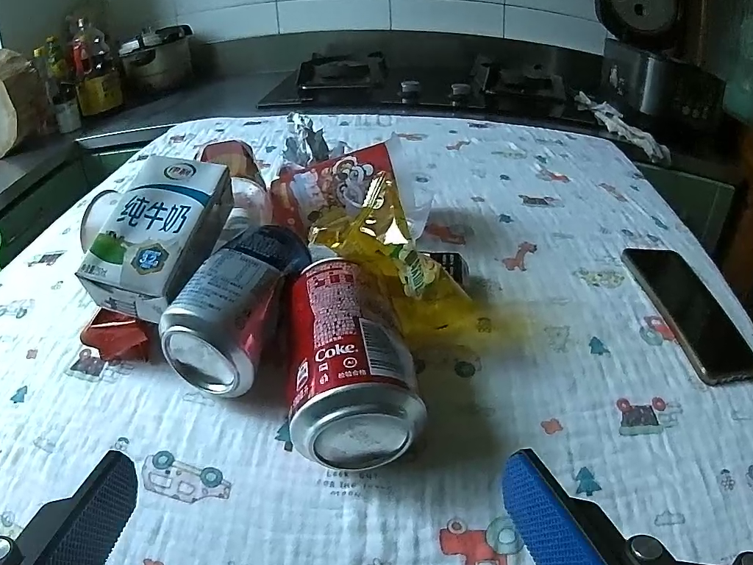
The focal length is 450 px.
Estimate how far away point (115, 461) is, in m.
0.097
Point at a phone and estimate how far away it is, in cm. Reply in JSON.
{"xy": [693, 316], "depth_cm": 27.4}
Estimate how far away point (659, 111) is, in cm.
66.2
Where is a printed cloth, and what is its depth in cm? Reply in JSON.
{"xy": [391, 563], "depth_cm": 18.9}
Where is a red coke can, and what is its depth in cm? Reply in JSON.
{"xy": [354, 357], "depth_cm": 19.9}
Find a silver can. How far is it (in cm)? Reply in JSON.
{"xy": [222, 313], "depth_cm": 23.3}
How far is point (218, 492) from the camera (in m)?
0.225
